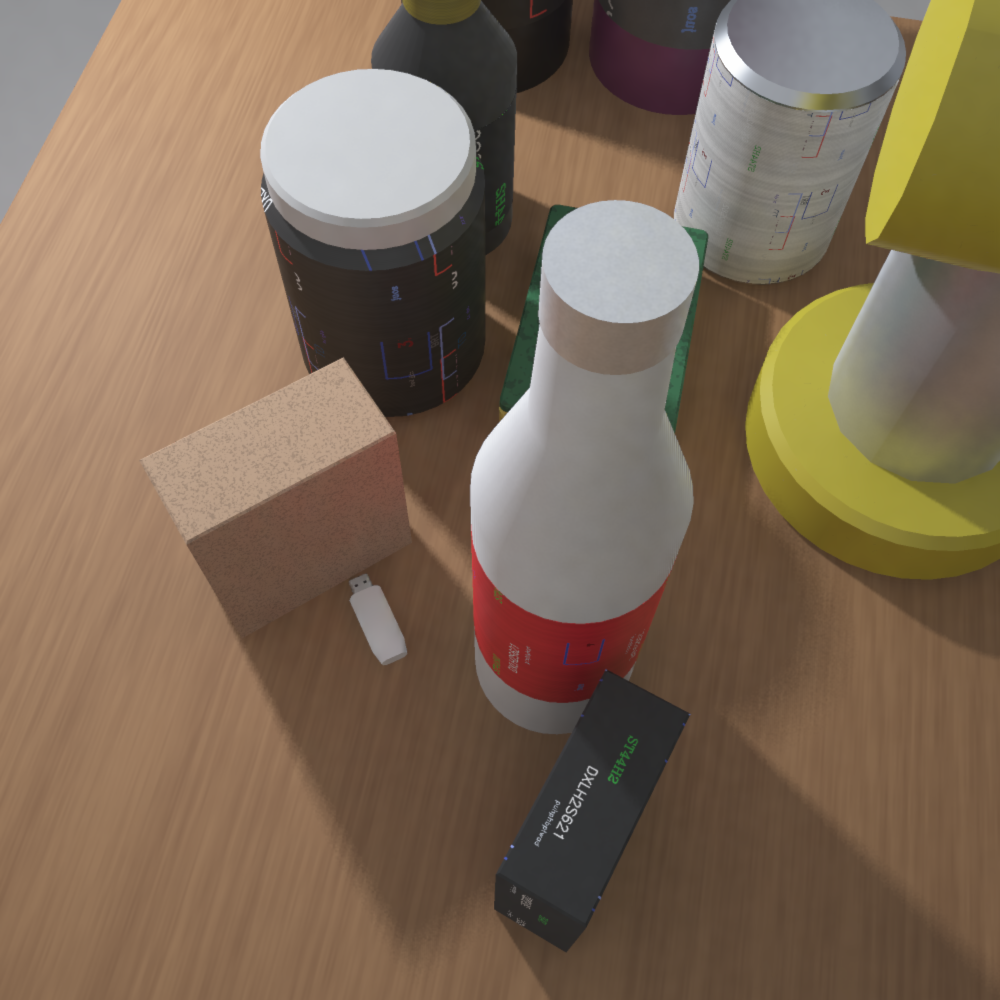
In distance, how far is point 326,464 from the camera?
34.7cm

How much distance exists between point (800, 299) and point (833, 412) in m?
0.090

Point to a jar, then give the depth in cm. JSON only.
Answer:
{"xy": [380, 233], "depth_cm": 35.5}

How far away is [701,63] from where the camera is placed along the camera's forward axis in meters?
0.515

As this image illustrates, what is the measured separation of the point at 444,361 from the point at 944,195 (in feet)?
0.680

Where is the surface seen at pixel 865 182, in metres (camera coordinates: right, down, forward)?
(0.179, -0.156, 0.523)

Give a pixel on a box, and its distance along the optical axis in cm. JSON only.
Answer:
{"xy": [287, 495], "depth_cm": 34.5}

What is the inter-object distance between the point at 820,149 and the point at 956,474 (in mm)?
136

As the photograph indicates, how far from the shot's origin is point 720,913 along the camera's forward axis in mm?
367

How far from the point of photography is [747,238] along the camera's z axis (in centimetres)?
46.3

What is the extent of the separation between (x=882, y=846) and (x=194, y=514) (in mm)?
264

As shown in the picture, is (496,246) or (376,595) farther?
(496,246)

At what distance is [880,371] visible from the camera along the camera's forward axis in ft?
1.235

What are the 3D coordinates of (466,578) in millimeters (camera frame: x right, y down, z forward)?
(-13, 31, 424)

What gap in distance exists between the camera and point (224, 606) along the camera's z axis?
0.381 meters

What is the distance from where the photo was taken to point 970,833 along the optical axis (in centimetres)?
38.0

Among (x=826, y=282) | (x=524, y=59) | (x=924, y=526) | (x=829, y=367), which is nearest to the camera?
(x=924, y=526)

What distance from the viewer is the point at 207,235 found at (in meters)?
0.503

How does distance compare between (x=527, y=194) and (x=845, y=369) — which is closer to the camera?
(x=845, y=369)
